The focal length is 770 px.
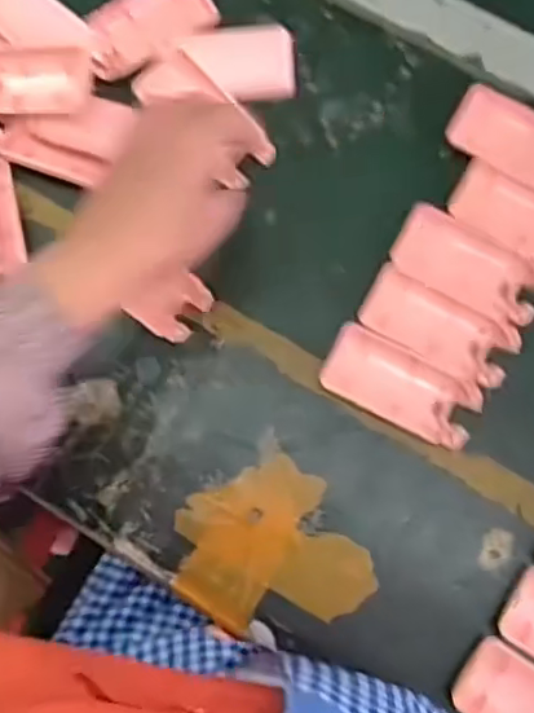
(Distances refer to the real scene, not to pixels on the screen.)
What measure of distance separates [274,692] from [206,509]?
20.1 cm

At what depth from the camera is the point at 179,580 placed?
47.4 cm

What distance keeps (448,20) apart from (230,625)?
42.9 centimetres

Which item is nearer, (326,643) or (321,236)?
(326,643)

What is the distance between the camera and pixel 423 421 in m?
0.488

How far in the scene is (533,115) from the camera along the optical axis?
20.72 inches

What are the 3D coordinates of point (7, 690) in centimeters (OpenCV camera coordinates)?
(-7.5, 9.6, 21.9)

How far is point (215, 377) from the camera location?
49.8cm

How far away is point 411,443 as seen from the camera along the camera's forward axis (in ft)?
1.597

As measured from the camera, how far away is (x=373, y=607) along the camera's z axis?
468 mm

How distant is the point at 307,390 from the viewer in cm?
49.1

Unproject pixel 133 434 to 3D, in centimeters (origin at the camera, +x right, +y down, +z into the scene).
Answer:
(-8.6, 5.0, 49.2)

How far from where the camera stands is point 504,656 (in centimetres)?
45.2

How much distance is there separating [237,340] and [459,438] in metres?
0.152

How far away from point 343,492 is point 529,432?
0.126 m

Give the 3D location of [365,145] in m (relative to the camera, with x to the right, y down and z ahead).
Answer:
(0.067, -0.143, 0.526)

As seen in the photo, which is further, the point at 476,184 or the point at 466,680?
the point at 476,184

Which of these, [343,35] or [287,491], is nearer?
[287,491]

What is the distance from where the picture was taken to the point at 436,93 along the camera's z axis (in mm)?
535

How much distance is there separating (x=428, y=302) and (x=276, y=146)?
14.5 cm

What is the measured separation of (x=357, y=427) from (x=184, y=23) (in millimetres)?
307
